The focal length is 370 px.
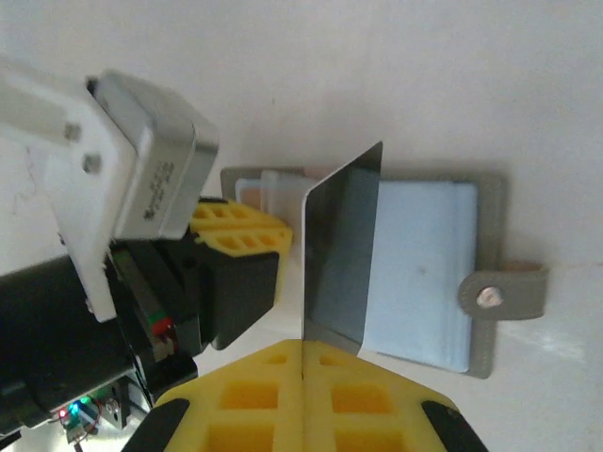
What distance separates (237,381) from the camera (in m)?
0.071

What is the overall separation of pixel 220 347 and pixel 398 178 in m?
0.121

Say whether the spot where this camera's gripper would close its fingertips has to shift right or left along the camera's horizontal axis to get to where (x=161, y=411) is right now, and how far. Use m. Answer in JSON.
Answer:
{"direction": "left", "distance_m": 0.024}

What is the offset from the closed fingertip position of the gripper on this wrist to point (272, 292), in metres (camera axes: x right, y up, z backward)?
(-0.015, 0.000, -0.092)

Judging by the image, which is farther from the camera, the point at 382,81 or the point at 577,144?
the point at 382,81

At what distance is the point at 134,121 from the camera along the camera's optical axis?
9.8cm

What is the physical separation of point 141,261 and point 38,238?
334 mm

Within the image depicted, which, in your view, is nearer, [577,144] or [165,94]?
[165,94]

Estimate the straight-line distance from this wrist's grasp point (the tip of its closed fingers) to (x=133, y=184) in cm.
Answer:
6.7

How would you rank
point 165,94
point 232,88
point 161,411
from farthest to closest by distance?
point 232,88
point 165,94
point 161,411

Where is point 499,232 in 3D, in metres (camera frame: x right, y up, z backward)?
(0.090, -0.003, -0.166)

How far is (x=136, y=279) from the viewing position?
134 mm

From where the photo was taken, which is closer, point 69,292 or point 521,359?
point 69,292

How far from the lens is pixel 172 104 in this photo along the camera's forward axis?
112mm

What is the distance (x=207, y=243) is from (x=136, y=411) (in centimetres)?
31.7

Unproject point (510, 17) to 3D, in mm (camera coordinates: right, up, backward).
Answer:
(83, 82, -145)

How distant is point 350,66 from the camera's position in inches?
7.13

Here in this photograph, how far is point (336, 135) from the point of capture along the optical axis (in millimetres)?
194

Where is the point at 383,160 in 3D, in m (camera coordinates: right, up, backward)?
(0.042, 0.033, -0.184)

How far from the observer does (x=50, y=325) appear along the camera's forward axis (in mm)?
127

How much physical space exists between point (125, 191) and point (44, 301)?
0.060 m

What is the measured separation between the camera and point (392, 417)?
0.194ft

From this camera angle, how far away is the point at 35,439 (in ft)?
1.717

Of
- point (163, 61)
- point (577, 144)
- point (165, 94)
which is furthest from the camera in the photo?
point (163, 61)

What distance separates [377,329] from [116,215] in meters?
0.146

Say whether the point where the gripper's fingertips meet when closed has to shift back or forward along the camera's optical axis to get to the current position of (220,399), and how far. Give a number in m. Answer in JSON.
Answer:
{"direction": "back", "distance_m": 0.029}

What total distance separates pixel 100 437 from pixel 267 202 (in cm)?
40.3
